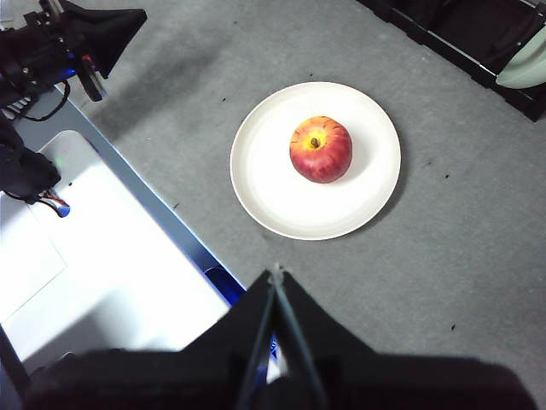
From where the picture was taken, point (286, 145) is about 0.483 m away.
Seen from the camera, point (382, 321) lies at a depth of 0.412 m.
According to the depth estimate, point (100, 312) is 0.459 m from the camera.
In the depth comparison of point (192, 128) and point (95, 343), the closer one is point (95, 343).
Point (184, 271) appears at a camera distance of 0.459 m.
